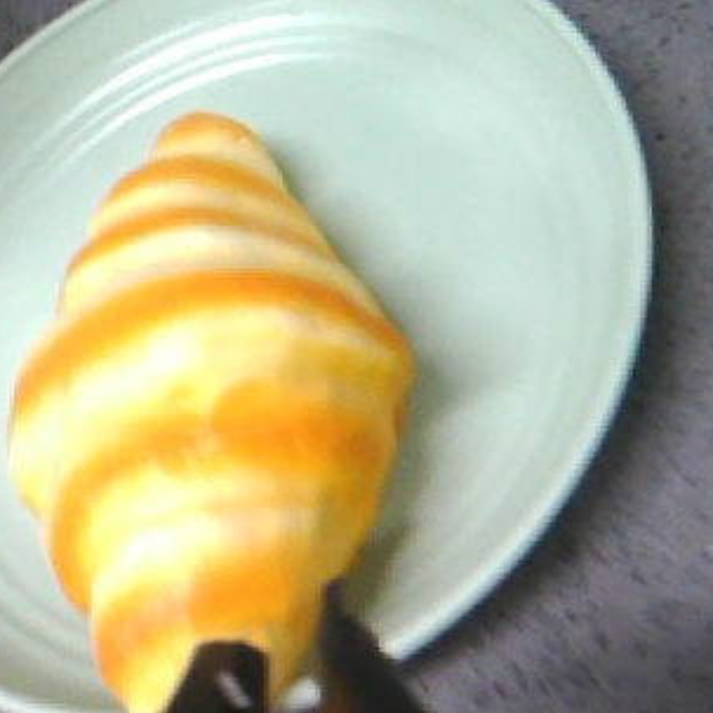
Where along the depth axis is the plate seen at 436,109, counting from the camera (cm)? 27.5 centimetres
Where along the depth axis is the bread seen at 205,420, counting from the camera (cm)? 19.9 centimetres
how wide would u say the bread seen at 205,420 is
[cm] 7.2 centimetres
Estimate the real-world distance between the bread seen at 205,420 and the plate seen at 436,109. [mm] 117 millimetres
